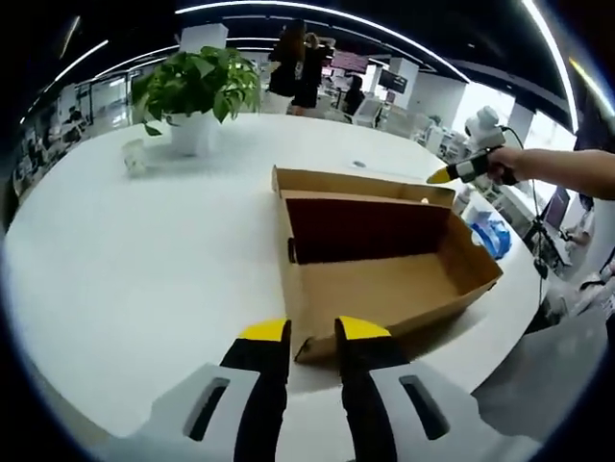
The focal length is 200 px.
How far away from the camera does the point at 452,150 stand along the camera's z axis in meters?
3.67

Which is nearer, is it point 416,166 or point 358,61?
point 416,166

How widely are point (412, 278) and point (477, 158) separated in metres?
0.23

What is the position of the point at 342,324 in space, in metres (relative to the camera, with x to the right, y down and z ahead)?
(0.014, 0.048, 0.094)

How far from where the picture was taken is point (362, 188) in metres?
0.41

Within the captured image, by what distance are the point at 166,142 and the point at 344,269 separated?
2.264 feet

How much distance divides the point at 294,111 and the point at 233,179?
8.347 feet

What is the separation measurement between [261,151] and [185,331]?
0.48 metres

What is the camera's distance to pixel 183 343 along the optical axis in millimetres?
157

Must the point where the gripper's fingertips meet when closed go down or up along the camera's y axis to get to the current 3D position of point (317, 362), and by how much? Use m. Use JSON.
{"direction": "down", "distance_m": 0.087}

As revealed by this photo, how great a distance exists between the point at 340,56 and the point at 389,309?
142.86 inches

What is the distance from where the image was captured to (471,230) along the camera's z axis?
25.8 cm

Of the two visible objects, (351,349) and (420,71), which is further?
(420,71)

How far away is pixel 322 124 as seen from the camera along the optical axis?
2.901ft

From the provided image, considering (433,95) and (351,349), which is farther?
(433,95)

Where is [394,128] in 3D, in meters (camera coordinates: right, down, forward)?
(1.218, -1.547, 2.692)

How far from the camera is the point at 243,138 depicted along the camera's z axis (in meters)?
0.59

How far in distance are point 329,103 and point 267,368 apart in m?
3.37

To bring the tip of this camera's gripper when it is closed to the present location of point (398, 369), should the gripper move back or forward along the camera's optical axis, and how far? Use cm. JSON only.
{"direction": "back", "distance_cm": 7.0}

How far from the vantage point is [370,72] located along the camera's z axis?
4680 mm

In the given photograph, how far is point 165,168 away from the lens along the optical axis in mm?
389

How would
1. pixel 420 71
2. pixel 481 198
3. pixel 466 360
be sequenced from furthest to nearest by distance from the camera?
1. pixel 420 71
2. pixel 481 198
3. pixel 466 360

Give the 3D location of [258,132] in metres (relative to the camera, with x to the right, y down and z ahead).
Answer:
(-0.202, -0.346, 0.651)

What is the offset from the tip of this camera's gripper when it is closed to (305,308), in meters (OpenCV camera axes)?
(-0.005, 0.004, 0.008)

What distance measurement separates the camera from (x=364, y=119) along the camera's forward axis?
2.48 metres

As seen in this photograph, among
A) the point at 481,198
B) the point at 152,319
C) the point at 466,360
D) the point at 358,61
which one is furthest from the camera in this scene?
the point at 358,61

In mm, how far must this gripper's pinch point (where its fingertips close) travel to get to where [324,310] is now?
109
